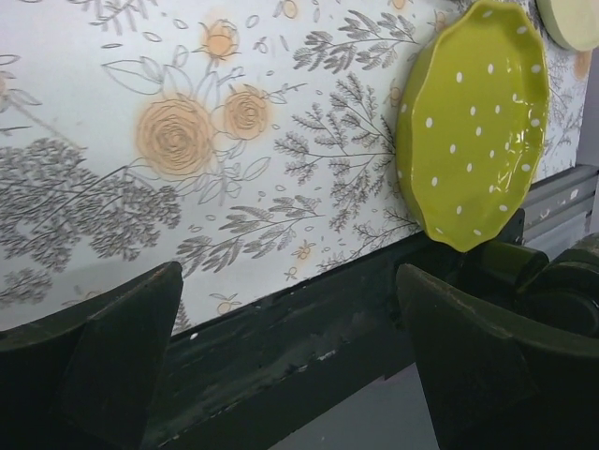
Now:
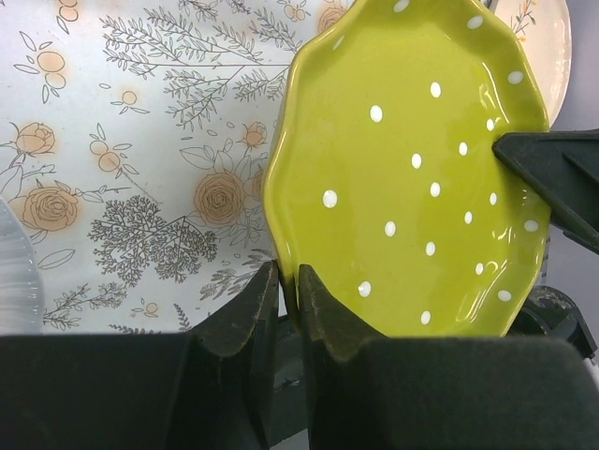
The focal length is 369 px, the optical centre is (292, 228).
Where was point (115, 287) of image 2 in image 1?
[32, 275]
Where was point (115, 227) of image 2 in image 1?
[15, 188]
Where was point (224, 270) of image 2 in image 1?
[193, 238]
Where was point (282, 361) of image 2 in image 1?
[284, 345]
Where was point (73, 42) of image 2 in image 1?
out of view
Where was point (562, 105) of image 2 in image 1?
out of view
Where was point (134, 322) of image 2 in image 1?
hidden
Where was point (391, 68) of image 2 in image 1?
out of view
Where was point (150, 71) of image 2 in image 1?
out of view
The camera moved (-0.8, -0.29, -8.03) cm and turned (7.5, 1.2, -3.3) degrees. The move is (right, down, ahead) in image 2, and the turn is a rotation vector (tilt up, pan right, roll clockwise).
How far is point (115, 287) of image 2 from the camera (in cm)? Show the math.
In image 1: (32, 275)
Lens distortion: small
With the camera's turn undone = (32, 275) rotated by (-7.5, -1.2, 3.3) degrees = (10, 310)
Parallax in x = 10 - 115 = -105 px
Pixels from centre = 10 - 292 = -282 px
Depth = (focal length * move right - pixels from centre * move ahead) / parallax = (369 * (-0.8) - (-282) * (-8.03)) / (-105) = (-295.2 - 2264.46) / (-105) = -2559.66 / (-105) = 24.4 cm
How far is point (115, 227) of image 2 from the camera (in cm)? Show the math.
In image 1: (15, 188)
Lens distortion: small
With the camera's turn undone = (15, 188) rotated by (-7.5, -1.2, 3.3) degrees = (7, 220)
Parallax in x = 7 - 115 = -108 px
Pixels from centre = 7 - 292 = -285 px
Depth = (focal length * move right - pixels from centre * move ahead) / parallax = (369 * (-0.8) - (-285) * (-8.03)) / (-108) = (-295.2 - 2288.55) / (-108) = -2583.75 / (-108) = 23.9 cm
